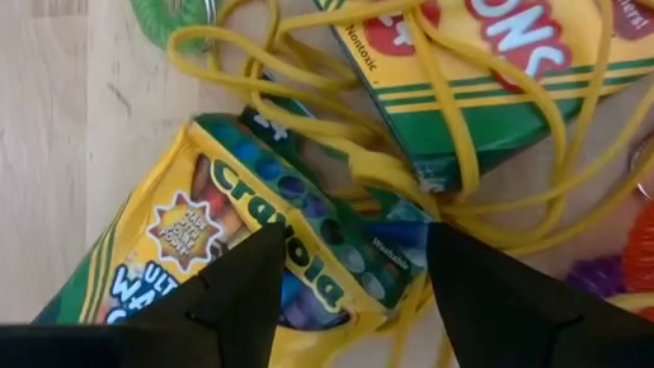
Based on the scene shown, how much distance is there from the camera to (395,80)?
0.300ft

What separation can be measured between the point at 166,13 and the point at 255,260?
3.63 inches

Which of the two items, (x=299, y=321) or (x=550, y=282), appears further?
(x=299, y=321)

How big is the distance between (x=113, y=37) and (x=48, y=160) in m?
0.053

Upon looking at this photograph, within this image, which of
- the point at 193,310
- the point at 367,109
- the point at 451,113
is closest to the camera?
the point at 193,310

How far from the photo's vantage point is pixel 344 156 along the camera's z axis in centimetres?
11.0

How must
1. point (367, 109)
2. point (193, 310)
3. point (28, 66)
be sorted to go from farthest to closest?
point (28, 66) > point (367, 109) > point (193, 310)

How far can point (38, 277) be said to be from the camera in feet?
0.506

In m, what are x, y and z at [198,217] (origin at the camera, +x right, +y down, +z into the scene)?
(-0.033, 0.009, 0.105)

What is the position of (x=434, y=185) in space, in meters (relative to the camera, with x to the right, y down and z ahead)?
(0.025, 0.000, 0.098)

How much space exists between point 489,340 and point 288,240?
0.157 ft

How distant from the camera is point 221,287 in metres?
0.069

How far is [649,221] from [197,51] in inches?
5.26

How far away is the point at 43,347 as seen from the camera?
0.034 meters

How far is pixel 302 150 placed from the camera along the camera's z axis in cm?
11.8

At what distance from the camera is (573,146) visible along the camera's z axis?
0.311 feet

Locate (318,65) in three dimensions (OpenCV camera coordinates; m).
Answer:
(-0.003, -0.035, 0.118)

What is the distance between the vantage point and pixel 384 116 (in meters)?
0.093

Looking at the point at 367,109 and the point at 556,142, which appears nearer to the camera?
the point at 556,142

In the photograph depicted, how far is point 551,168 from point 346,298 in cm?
6.3

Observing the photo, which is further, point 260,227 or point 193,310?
point 260,227

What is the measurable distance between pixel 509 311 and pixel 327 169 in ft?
0.201

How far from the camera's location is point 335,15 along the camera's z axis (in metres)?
0.092
